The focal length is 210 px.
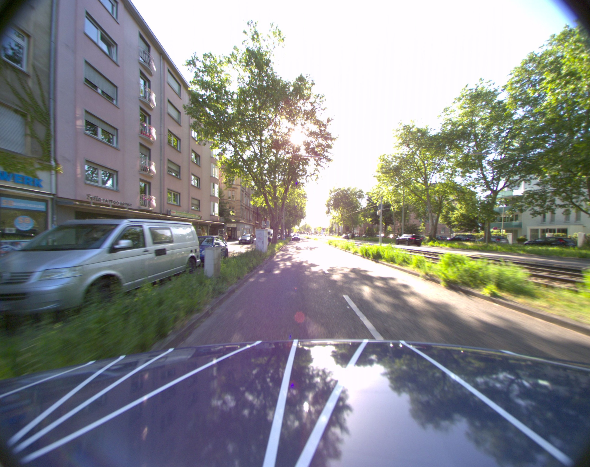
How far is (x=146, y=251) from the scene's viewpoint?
5.34m

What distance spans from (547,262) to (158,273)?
18845 mm

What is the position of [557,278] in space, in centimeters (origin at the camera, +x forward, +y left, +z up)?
(779, -981, -161)

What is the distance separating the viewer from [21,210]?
9187 millimetres

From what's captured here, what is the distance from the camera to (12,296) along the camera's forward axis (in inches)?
126

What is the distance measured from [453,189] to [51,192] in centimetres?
4122

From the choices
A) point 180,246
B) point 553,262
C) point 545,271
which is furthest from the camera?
point 553,262

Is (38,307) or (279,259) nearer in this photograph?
(38,307)

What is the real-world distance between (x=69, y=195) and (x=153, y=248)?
33.1 ft

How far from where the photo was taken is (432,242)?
28789 millimetres

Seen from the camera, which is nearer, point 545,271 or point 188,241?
point 188,241

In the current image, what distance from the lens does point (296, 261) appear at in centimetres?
1261

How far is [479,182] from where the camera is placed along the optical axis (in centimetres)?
2633

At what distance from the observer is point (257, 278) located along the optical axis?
8.29 metres

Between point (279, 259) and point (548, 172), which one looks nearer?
point (279, 259)

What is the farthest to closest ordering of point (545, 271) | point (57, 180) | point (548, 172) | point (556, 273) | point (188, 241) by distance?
point (548, 172), point (57, 180), point (545, 271), point (556, 273), point (188, 241)

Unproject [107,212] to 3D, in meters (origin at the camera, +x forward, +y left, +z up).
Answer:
(12.94, 11.78, 1.47)

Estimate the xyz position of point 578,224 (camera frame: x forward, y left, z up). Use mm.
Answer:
(29392, -40041, 1608)

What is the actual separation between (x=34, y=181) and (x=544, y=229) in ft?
194

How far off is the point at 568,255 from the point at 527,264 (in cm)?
805

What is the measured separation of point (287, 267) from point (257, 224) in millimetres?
54512

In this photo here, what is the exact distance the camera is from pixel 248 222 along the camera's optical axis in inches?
2145

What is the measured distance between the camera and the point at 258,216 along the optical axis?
71.0 m
